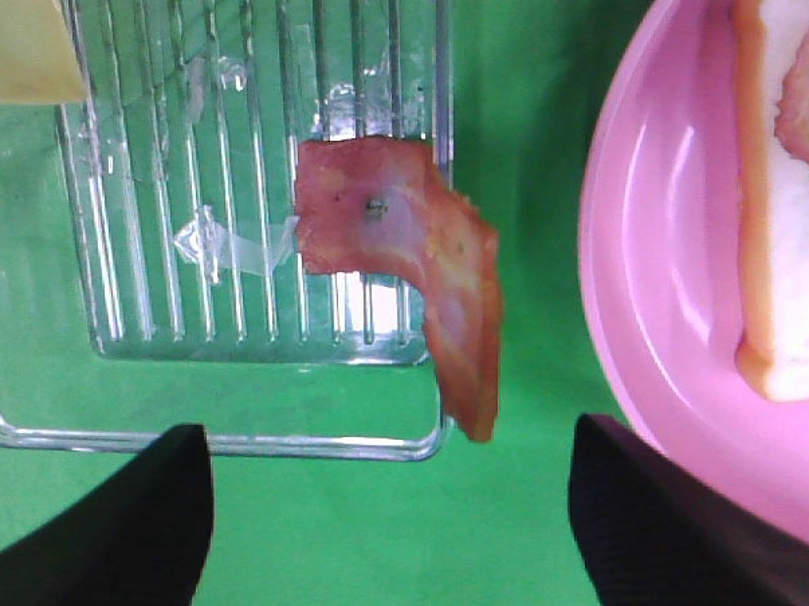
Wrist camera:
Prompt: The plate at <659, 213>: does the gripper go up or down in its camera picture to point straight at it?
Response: up

